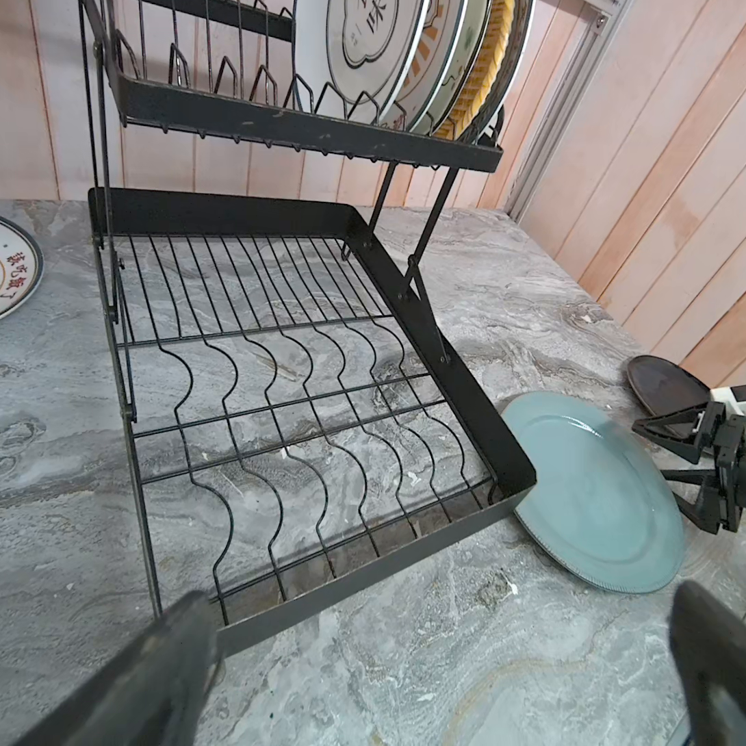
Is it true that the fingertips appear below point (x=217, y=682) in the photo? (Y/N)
N.
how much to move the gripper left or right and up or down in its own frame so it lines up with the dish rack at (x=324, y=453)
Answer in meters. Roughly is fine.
The sideways and vertical offset from the gripper's axis to the dish rack at (x=324, y=453) is 0.10 m to the left and 0.18 m down.
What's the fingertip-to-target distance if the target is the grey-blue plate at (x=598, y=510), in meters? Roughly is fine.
Distance from the fingertips to the grey-blue plate at (x=598, y=510): 0.44 m.
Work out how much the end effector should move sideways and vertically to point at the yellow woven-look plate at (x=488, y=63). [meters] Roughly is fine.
Relative to where the gripper currently aims, the yellow woven-look plate at (x=488, y=63) lies 0.04 m to the right and 0.11 m up.
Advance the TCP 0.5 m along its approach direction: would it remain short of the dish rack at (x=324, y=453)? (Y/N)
N
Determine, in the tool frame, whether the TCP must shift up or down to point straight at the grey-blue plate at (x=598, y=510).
To aim directly at the grey-blue plate at (x=598, y=510), the end effector must shift, in its own frame, down.
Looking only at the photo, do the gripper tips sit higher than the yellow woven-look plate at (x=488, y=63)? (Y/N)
N.
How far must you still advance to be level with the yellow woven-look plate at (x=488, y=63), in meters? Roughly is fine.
The remaining forward travel before the fingers are even with the yellow woven-look plate at (x=488, y=63) is 0.33 m.
